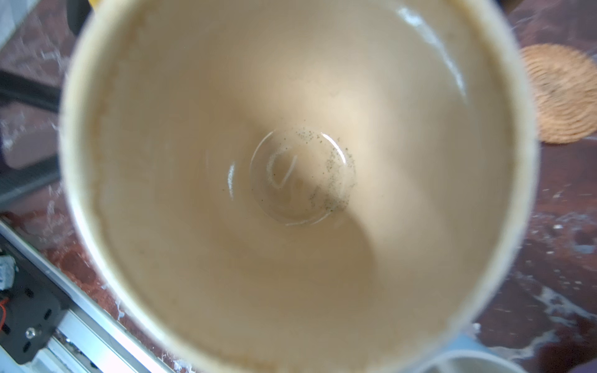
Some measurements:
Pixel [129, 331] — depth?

9 inches.

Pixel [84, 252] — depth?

10 inches.

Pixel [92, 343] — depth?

9 inches.

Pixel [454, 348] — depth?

4 inches.

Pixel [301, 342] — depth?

2 inches.

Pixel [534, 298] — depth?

8 inches.

